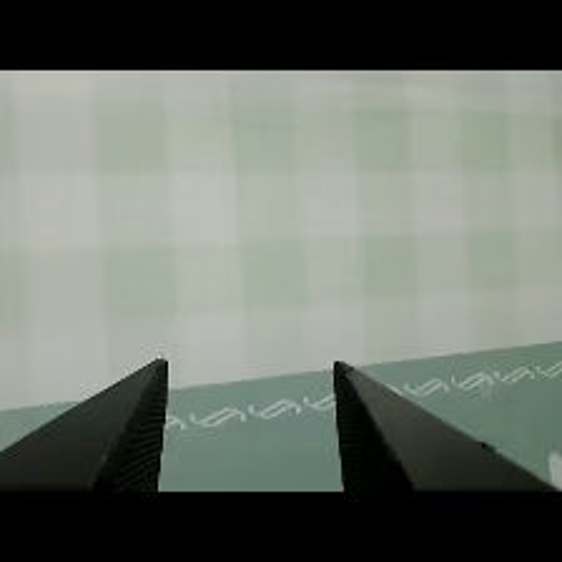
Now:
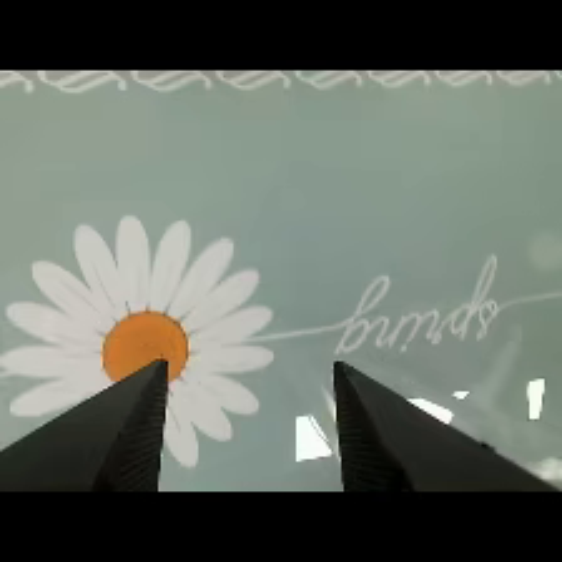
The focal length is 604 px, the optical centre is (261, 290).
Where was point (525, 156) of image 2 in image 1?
hidden
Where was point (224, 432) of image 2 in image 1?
out of view
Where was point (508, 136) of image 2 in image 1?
hidden
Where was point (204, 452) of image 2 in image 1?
out of view
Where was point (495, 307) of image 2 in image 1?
out of view
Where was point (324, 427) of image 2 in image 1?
out of view
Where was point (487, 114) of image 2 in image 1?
hidden
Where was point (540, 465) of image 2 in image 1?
out of view
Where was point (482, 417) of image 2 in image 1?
out of view
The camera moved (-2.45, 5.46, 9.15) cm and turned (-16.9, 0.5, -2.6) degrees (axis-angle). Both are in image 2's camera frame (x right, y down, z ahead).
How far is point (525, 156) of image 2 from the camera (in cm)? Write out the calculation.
Match in image 1: hidden, so can't triangulate
Depth ≈ 31.1 cm
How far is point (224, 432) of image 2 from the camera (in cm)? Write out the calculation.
Match in image 1: out of view, so can't triangulate
Depth ≈ 29.5 cm
